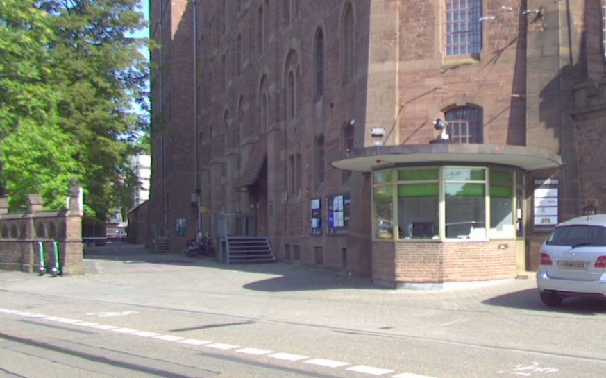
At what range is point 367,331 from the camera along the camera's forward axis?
10899 mm

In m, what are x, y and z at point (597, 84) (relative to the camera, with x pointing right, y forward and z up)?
(7.43, 16.75, 2.59)

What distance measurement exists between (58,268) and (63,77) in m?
22.9

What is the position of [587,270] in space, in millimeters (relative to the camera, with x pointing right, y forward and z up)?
(4757, 11000, -1314)

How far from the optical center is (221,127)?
45261 millimetres

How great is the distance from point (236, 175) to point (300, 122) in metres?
13.8

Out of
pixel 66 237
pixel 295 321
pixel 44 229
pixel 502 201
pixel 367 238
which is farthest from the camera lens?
pixel 44 229

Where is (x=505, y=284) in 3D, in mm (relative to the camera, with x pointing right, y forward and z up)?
(4709, 15616, -2156)

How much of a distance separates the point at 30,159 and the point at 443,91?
744 inches

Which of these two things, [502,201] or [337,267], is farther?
[337,267]

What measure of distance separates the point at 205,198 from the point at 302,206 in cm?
2422

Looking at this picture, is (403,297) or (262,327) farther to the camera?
(403,297)

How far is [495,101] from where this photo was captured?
18392 millimetres

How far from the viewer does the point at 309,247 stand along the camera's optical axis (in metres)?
25.9

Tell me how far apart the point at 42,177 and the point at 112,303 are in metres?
15.2

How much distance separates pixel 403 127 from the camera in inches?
772

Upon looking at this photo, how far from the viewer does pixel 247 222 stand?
3555 centimetres

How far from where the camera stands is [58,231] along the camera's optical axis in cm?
2648

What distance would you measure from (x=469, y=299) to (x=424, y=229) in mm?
2436

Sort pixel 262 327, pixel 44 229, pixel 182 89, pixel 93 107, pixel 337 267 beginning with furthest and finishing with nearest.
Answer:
pixel 182 89 → pixel 93 107 → pixel 44 229 → pixel 337 267 → pixel 262 327

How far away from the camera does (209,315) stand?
1428 centimetres

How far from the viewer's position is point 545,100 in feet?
57.4

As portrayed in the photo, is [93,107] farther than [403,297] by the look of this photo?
Yes
